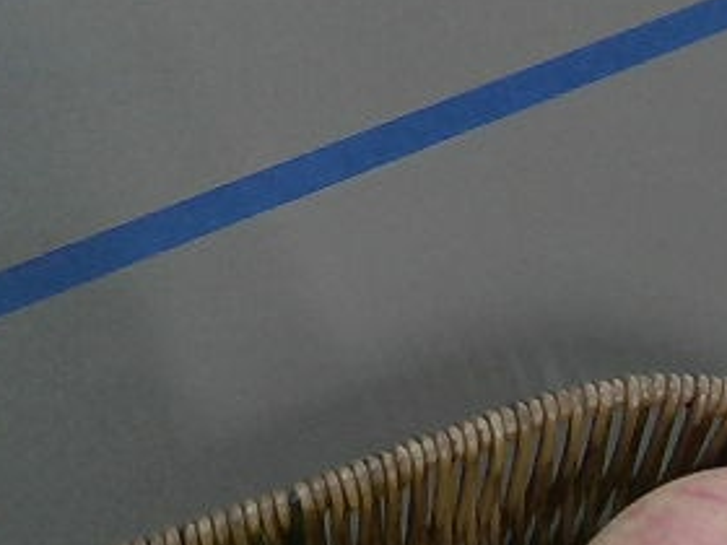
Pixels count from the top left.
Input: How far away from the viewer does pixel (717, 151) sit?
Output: Roughly 33.0 cm.
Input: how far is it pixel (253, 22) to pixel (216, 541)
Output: Roughly 14.1 cm.
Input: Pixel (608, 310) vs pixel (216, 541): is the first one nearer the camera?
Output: No.
